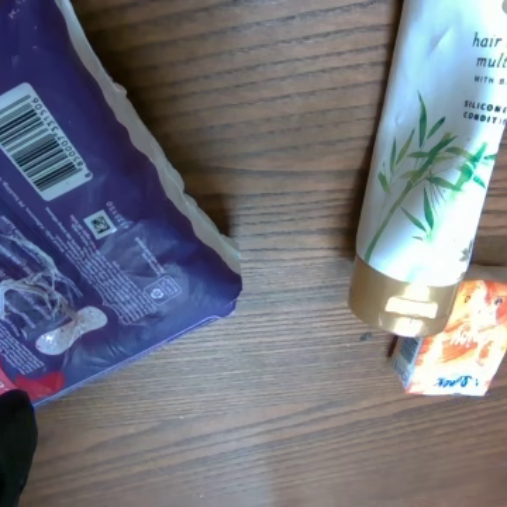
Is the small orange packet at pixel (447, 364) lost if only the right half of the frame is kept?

no

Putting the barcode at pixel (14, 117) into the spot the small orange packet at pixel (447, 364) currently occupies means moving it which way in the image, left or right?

right

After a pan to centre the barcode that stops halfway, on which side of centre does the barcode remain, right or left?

left

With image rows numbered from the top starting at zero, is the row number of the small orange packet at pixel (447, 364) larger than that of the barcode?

yes

